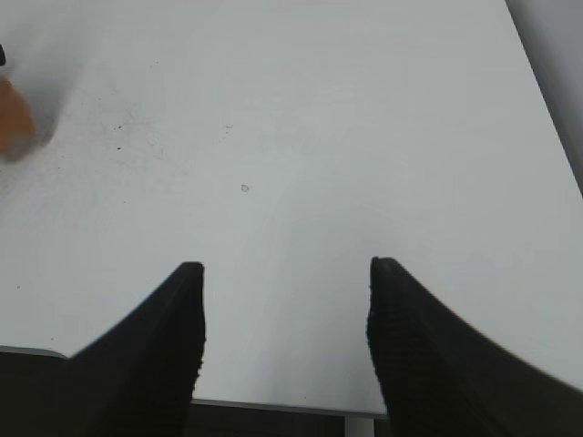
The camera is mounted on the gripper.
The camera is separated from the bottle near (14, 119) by 41 centimeters.
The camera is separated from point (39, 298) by 35 centimeters.
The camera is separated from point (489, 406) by 6 centimeters.
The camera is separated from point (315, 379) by 32 centimeters.
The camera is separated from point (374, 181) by 43 centimeters.
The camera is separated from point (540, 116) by 49 centimeters.
